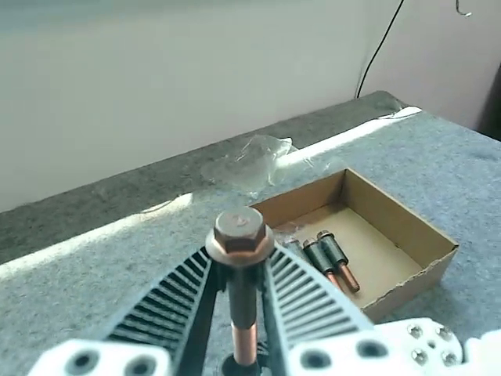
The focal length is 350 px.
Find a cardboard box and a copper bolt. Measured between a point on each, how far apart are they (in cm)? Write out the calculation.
Cardboard box: at (399, 254), depth ~ 38.5 cm
Copper bolt: at (348, 277), depth ~ 34.7 cm
Offset in the image plane ~ 6.7 cm
Depth offset = 38.5 - 34.7 = 3.8 cm
Distance = sqrt(offset in the image plane**2 + depth offset**2) = sqrt(6.7**2 + 3.8**2) = 7.7 cm
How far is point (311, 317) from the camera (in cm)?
8.7
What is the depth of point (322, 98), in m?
0.66
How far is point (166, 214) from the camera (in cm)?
44.1
